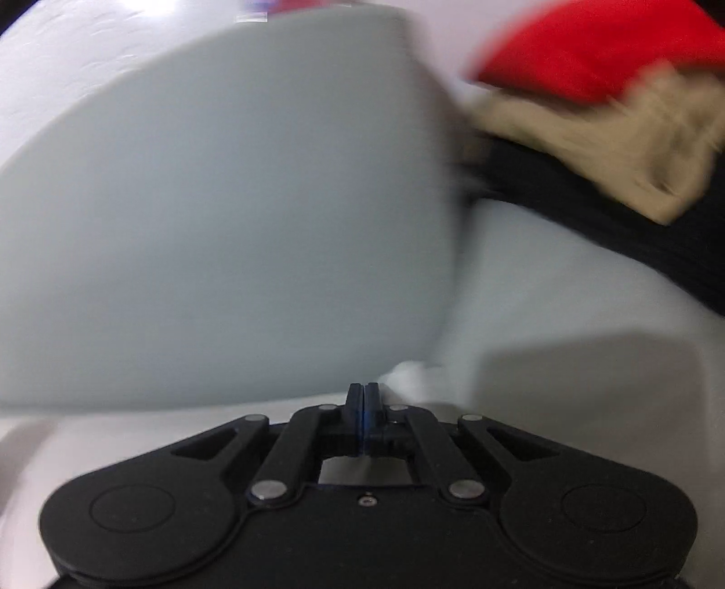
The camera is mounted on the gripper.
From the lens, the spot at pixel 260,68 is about 18.2 cm away.
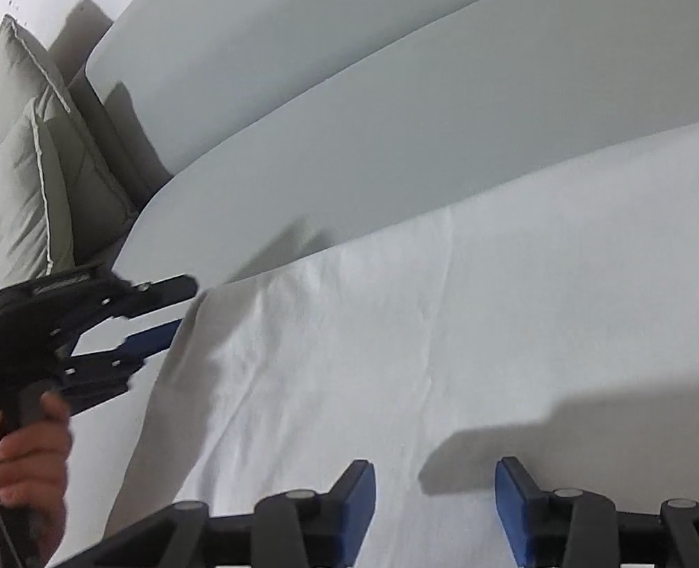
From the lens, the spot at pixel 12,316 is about 23.4 cm away.
